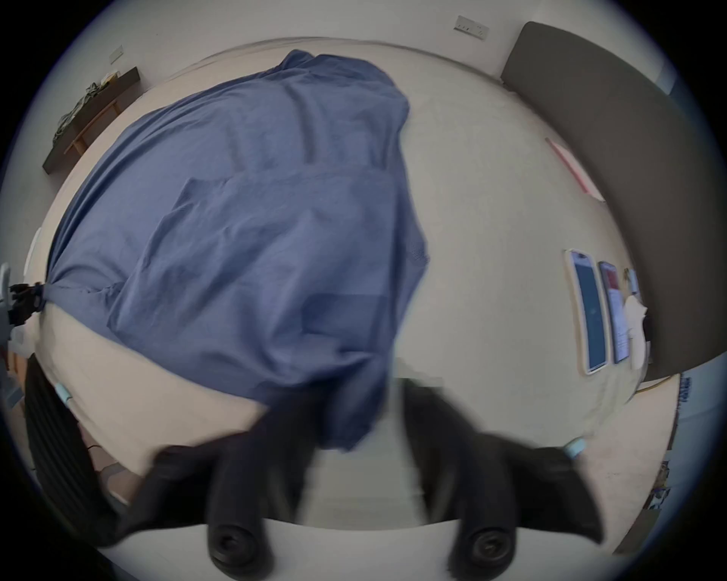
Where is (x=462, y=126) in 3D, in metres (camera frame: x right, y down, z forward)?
(0.156, -0.260, 0.250)

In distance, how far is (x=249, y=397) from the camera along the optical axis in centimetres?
12.0

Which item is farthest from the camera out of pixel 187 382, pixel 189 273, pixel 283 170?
pixel 283 170

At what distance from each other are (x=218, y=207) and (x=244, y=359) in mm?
135

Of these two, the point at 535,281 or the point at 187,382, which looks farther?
the point at 535,281

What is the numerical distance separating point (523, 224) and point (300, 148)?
0.26 m

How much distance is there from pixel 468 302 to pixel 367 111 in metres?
0.25

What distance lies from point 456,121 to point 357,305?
335 millimetres

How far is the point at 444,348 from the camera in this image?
0.470 feet

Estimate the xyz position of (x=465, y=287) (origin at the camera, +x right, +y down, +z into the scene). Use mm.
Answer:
(80, -3, 157)

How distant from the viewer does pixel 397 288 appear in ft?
0.50

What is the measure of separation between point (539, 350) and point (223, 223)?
305 millimetres

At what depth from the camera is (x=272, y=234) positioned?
0.506 feet

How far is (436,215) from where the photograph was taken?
0.574ft

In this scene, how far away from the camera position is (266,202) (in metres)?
0.16

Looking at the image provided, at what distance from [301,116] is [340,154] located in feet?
0.32

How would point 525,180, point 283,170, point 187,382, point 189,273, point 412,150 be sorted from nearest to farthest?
point 187,382
point 189,273
point 283,170
point 412,150
point 525,180

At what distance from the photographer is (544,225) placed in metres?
0.20

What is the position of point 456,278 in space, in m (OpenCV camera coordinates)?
(0.073, -0.009, 0.159)

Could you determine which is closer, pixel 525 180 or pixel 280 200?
pixel 280 200

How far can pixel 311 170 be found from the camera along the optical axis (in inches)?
6.70

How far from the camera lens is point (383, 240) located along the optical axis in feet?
0.52

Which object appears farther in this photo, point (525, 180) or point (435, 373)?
point (525, 180)
